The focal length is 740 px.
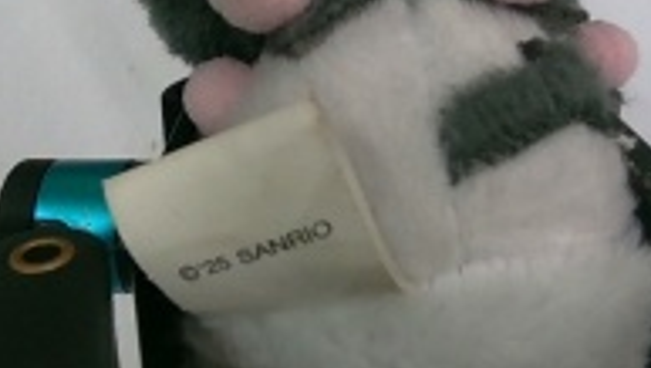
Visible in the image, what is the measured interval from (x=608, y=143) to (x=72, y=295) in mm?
54

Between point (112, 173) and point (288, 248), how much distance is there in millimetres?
29

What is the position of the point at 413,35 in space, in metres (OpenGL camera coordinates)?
(0.009, 0.015, -0.071)

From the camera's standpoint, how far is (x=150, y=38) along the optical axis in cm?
30.7

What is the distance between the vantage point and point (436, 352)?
72mm

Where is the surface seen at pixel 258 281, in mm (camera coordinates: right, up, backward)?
(-7, -10, -75)

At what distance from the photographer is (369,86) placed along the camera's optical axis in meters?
0.070

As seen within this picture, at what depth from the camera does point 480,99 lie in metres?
0.071

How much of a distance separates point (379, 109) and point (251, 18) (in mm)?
16

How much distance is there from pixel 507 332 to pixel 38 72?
0.931 feet

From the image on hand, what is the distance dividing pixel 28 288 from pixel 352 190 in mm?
31

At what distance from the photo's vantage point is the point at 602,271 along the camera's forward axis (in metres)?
0.074

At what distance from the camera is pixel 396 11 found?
72 millimetres

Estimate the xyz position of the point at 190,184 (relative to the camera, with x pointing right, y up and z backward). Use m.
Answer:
(-0.013, 0.000, -0.072)

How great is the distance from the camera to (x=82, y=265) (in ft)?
0.232

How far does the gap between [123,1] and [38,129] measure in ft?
0.218

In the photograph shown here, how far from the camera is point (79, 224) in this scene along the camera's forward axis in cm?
8.3

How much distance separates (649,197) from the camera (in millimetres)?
79
